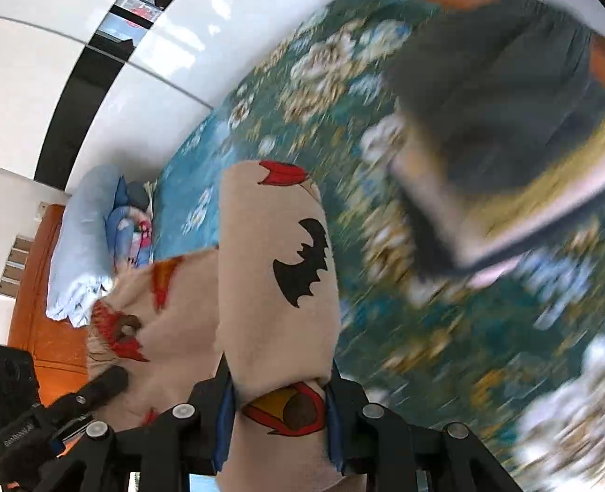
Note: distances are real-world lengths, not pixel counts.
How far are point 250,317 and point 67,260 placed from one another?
1.267 meters

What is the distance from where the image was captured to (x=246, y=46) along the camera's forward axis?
4.419 ft

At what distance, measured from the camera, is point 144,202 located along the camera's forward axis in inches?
54.28

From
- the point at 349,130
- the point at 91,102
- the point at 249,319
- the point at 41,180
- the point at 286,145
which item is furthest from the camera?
the point at 41,180

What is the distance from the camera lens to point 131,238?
3.965ft

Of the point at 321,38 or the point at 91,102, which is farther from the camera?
the point at 91,102

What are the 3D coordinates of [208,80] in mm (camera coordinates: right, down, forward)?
(-518, -1000, 1441)

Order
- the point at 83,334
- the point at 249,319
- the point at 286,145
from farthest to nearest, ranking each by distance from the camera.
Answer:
the point at 83,334
the point at 286,145
the point at 249,319

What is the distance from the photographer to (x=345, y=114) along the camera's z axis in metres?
0.661

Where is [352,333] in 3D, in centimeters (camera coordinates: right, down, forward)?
(8.5, 14.4, 46.3)

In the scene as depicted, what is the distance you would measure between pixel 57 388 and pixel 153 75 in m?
1.720

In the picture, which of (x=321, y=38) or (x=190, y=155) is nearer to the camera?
(x=321, y=38)

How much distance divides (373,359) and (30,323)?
1.510 m

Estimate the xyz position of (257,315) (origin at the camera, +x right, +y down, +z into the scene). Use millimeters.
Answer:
(-16, 25, 102)

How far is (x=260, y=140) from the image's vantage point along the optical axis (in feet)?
2.902

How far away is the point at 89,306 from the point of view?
3.326ft

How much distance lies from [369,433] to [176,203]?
1.299m

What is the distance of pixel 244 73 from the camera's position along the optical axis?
1.472 m

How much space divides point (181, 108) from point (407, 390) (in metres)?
1.791

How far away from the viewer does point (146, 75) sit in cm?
127.2

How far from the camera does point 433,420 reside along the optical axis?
1.049ft

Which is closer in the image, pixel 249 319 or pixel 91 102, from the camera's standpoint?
pixel 249 319

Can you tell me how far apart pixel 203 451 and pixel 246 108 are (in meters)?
1.187
